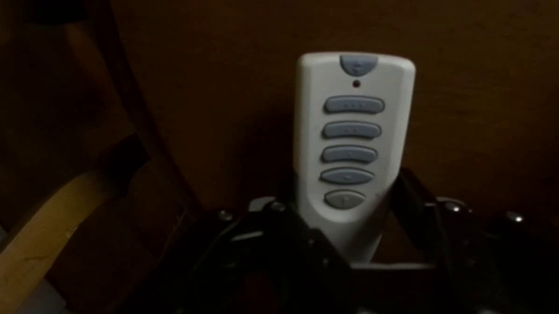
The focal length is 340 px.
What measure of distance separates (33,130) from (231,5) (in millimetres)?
1161

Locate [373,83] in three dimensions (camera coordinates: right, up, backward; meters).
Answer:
(0.035, 0.028, -0.130)

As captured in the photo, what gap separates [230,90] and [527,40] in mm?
145

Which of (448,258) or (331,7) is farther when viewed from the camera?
(331,7)

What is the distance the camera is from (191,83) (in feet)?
0.613

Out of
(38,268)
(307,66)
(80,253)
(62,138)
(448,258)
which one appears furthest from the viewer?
(80,253)

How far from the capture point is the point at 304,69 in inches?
5.07

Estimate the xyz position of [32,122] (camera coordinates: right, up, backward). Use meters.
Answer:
(-0.758, 0.106, -1.053)

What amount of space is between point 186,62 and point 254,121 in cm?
4.8

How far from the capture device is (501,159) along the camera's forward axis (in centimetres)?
18.4

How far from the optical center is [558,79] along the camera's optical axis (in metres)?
0.164

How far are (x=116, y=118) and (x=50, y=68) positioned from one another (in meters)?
0.216

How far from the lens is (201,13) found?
17.1 cm

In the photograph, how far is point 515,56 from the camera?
163 millimetres

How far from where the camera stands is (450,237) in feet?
0.330

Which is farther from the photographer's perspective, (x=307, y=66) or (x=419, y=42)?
(x=419, y=42)

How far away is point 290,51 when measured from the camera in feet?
0.571

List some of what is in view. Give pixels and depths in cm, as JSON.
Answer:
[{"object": "white remote", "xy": [351, 140], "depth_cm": 14.1}]
